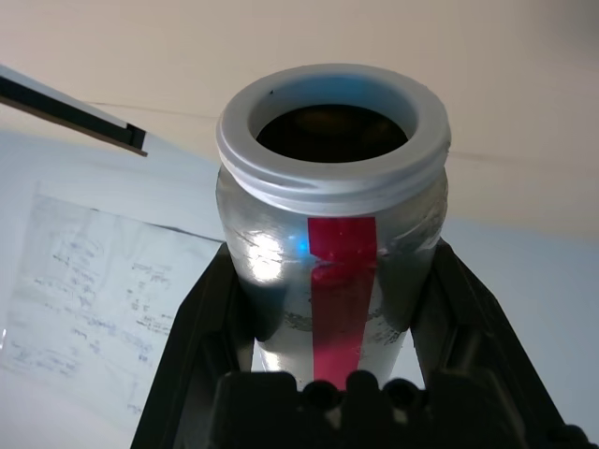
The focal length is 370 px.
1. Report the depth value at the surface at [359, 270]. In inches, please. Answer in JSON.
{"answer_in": 2.9}
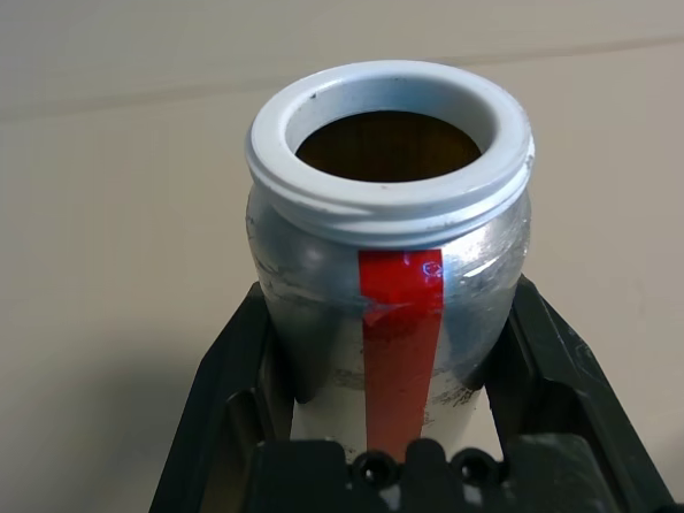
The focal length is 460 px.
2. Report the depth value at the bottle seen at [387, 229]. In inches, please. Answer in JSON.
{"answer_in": 2.5}
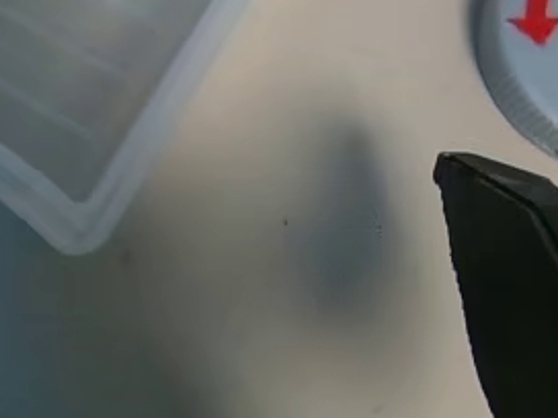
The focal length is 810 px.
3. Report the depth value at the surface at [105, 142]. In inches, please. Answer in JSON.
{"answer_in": 4.6}
